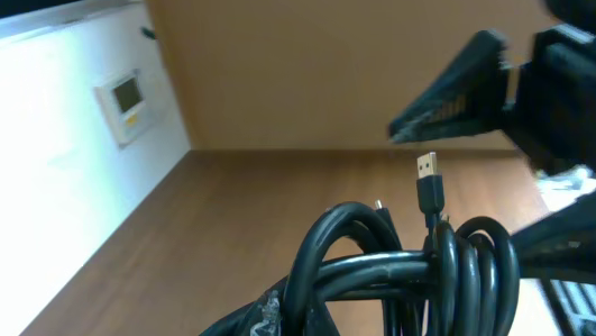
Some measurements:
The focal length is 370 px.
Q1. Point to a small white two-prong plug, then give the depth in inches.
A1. The camera can't see the small white two-prong plug from here.

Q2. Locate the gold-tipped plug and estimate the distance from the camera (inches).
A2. (430,181), 7.2 inches

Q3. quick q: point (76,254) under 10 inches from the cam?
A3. Nope

